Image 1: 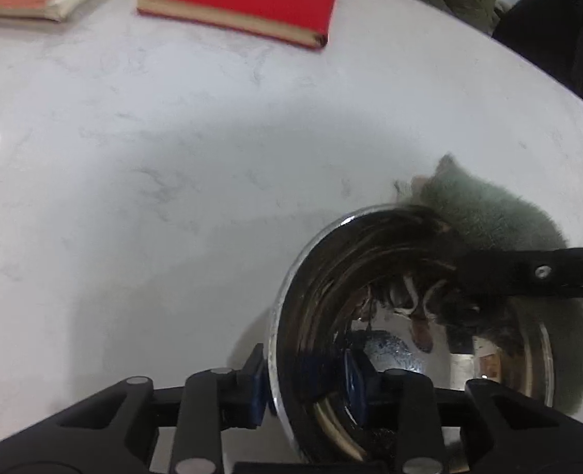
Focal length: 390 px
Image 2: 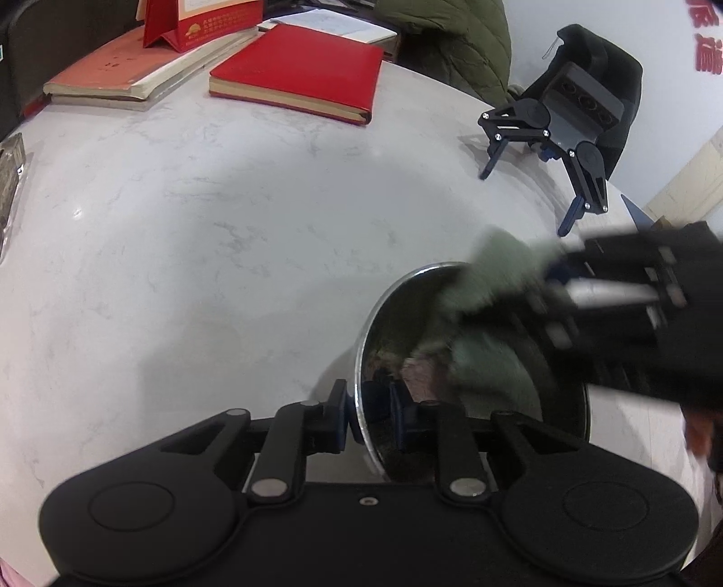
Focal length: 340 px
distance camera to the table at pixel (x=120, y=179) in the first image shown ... 20.2cm
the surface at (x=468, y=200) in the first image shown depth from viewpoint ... 14.6cm
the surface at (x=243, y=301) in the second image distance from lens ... 18.6cm
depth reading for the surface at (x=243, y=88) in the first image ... 26.1cm
